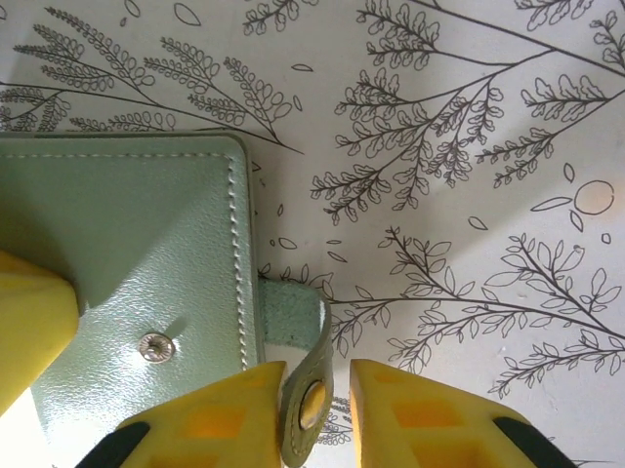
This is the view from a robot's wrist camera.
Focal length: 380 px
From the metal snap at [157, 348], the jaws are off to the right as seen in the photo.
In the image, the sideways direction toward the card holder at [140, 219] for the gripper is left.
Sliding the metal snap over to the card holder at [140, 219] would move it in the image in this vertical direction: up.
